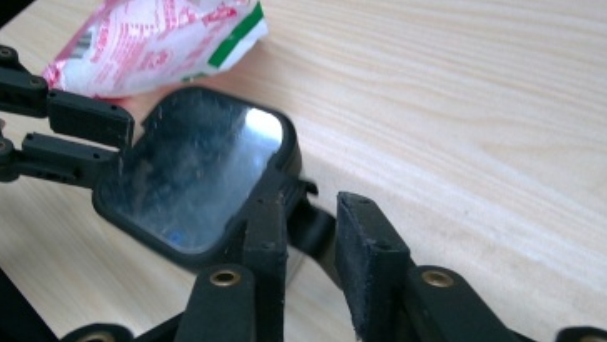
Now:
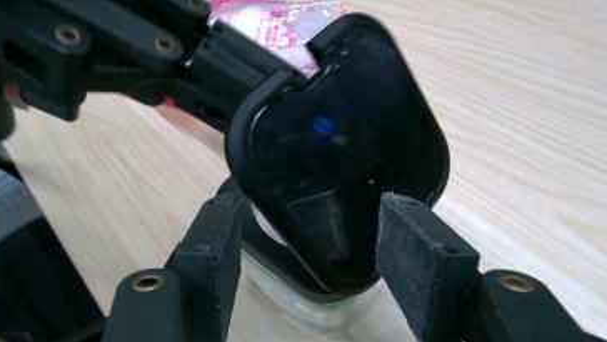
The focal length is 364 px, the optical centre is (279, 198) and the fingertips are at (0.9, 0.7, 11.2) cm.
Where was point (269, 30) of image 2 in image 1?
[166, 12]
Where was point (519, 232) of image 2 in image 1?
[438, 166]
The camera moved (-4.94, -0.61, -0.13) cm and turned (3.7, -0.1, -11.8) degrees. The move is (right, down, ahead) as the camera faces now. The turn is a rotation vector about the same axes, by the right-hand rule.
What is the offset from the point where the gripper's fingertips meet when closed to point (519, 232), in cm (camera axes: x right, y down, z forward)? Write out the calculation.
In image 1: (438, 166)
Lens distortion: small
Corrected for the turn = (438, 166) rotated by (-3.7, 0.1, 11.8) degrees = (439, 223)
Disparity in x = 439 - 519 = -80 px
Pixels from centre = 439 - 279 = 160 px
Depth = (focal length * move right - pixels from centre * move ahead) / disparity = (364 * (-4.94) - 160 * (-0.13)) / (-80) = (-1798.16 - (-20.8)) / (-80) = -1777.36 / (-80) = 22.2 cm
Right of the camera ~ 14.8 cm
Down from the camera ~ 2.1 cm
Offset = (right, down, depth) - fingertips = (14.8, 2.1, 22.2) - (0.9, 0.7, 11.2) = (13.9, 1.4, 11.0) cm
Between the fingers? no
